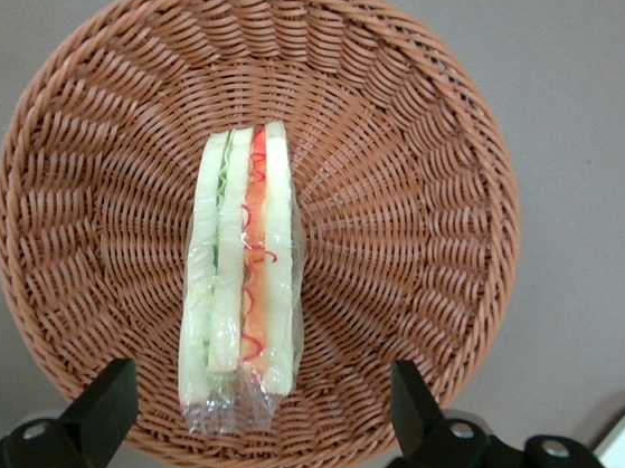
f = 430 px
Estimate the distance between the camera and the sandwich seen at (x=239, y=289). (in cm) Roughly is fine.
It's roughly 19 centimeters from the lens.
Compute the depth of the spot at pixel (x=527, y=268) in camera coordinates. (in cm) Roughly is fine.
Its depth is about 30 centimeters.
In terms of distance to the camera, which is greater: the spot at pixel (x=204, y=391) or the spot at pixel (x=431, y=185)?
The spot at pixel (x=431, y=185) sits farther back.
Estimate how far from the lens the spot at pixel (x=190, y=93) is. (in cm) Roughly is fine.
Depth: 26 centimeters.
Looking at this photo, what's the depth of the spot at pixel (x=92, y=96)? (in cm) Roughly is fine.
The depth is 24 centimeters.
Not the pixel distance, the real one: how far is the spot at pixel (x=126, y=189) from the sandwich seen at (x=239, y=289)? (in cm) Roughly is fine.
Around 13 centimeters.
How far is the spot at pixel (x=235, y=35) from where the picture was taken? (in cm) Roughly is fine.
The depth is 24 centimeters.
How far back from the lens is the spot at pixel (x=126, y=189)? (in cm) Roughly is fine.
It's about 27 centimeters away.
